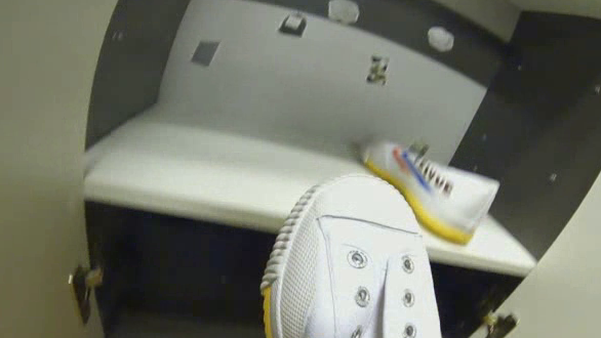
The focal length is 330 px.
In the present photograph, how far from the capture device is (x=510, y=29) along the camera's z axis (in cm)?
41.5

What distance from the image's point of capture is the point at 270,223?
0.285m

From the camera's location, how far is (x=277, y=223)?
28.5cm

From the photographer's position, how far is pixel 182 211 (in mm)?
268

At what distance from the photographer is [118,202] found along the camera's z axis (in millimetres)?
253
